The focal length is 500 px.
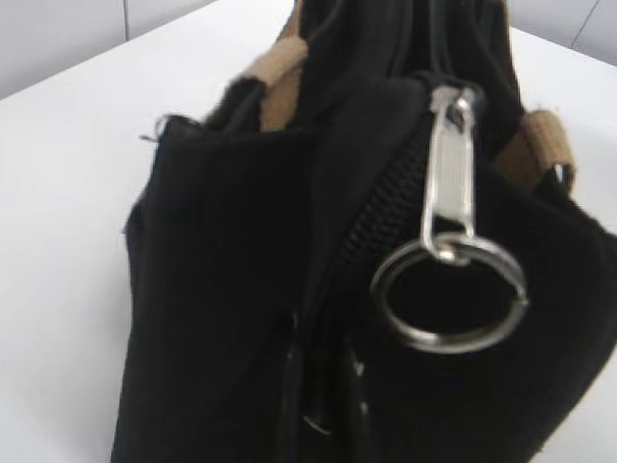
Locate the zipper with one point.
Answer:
[453, 173]

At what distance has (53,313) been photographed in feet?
0.840

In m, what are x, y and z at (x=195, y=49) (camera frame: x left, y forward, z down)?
(0.104, 0.459, -0.167)

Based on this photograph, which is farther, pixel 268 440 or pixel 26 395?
pixel 26 395

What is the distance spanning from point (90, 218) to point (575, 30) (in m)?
0.630

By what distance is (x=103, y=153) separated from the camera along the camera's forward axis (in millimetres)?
338

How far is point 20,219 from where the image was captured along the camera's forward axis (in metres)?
0.291

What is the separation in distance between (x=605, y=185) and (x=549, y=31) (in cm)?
32.1

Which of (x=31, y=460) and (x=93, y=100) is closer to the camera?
(x=31, y=460)

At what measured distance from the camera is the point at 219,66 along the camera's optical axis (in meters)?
0.448

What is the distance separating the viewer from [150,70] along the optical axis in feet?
1.380

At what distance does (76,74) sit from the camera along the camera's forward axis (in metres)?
0.397

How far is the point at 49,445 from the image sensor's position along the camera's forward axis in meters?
0.218

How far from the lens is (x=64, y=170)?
0.321 metres

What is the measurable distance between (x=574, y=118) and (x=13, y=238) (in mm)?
492

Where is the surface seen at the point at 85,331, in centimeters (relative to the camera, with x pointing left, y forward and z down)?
(11.1, 25.1, 5.0)

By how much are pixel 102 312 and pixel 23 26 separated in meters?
0.257

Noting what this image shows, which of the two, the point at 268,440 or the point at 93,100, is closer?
the point at 268,440
